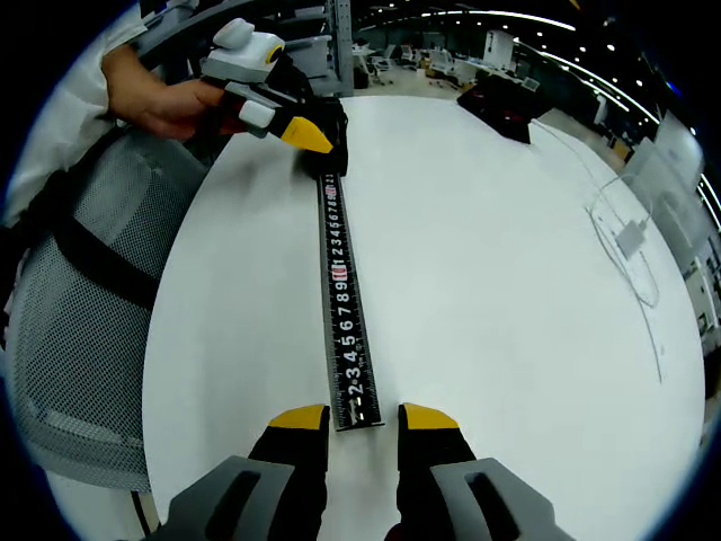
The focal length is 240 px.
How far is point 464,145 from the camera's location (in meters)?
0.284

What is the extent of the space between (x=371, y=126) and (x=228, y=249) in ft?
0.898

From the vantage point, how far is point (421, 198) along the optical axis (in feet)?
0.717

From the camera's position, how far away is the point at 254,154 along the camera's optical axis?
0.920 ft

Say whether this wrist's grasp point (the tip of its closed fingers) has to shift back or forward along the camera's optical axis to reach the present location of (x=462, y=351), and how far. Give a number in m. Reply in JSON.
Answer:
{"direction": "forward", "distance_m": 0.023}

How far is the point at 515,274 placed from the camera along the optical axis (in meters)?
0.177

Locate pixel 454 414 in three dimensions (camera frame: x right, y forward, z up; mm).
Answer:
(57, 128, -81)

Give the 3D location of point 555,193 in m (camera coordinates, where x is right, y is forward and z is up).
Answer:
(0.280, 0.244, 0.137)

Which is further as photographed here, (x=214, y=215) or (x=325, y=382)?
(x=214, y=215)

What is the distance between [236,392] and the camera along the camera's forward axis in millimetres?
134

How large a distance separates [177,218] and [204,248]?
0.407 feet

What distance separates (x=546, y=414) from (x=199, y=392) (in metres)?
0.258

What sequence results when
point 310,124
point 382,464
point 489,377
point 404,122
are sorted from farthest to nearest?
point 404,122
point 310,124
point 489,377
point 382,464

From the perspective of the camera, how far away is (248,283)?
17.4cm

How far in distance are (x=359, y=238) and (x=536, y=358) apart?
0.570 ft

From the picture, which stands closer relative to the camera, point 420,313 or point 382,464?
point 382,464

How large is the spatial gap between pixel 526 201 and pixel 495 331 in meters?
0.186

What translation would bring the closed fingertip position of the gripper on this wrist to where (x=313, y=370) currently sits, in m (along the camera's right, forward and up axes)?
(-0.036, 0.019, 0.008)

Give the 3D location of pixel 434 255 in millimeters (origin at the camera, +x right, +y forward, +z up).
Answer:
(57, 186, 25)

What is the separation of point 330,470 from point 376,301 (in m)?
0.118

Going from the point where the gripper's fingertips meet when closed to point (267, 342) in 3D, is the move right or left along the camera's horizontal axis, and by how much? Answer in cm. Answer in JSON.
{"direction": "left", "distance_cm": 7.0}

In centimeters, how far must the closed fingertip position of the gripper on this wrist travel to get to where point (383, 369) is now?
2.3

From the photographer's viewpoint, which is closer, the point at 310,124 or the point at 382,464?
the point at 382,464

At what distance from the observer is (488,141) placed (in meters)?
0.301

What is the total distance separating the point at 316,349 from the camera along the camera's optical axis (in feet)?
0.493

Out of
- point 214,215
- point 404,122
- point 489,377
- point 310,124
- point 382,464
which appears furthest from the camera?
point 404,122

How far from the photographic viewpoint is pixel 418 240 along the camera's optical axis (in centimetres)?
19.3
